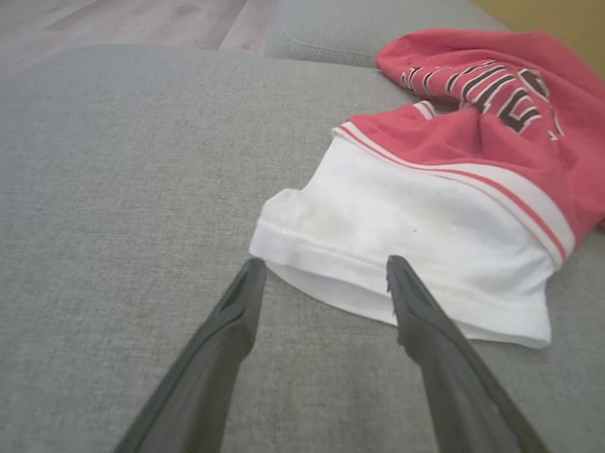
> Now determine: the spot at column 581, row 74 or the spot at column 103, row 333, which is farther from the camera?
spot at column 581, row 74
> Does the spot at column 99, row 90 lie beyond 12 centimeters of the camera?
yes
> Which one's nearer, the spot at column 53, row 268 or the spot at column 263, row 73?
spot at column 53, row 268
> What's the spatial distance between the spot at column 263, row 73 and the spot at column 103, row 333 (centimetres)? Just the number.
24.9
> Looking at this photo, what's the depth of the spot at column 537, row 254 (centimetres)? Just the number.
13.4
> the depth at the spot at column 291, row 302 (centimetres)? Just the number.
13.2
> I'd like to know the distance between the spot at column 581, row 74 and the spot at column 53, row 268. Measure in centimetres. Just the number.
39.5
